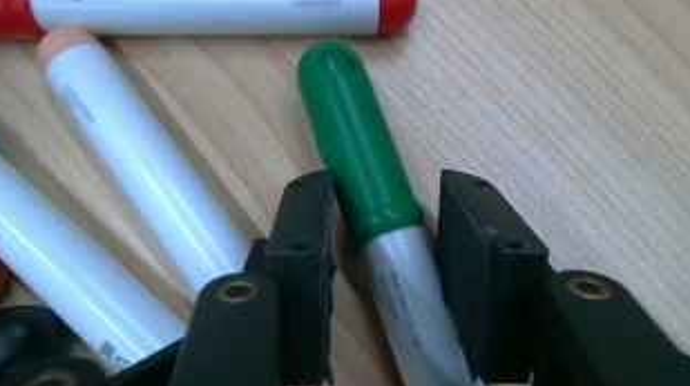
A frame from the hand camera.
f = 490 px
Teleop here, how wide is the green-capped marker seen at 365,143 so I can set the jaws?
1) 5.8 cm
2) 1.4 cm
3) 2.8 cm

2

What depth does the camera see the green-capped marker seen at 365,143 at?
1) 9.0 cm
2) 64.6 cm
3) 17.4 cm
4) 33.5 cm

1

